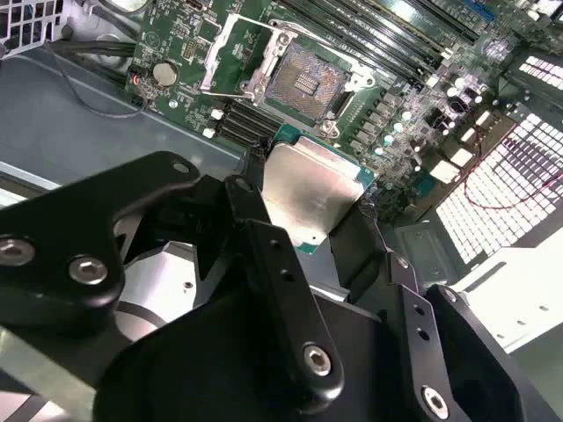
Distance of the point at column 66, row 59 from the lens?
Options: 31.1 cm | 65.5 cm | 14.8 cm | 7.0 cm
31.1 cm
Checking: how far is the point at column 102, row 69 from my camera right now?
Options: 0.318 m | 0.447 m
0.318 m
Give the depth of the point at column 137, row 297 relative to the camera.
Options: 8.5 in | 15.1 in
15.1 in
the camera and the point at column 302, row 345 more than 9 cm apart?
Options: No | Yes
No
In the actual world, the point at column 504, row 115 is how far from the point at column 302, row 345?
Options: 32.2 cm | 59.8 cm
32.2 cm
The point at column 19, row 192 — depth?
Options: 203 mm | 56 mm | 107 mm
203 mm
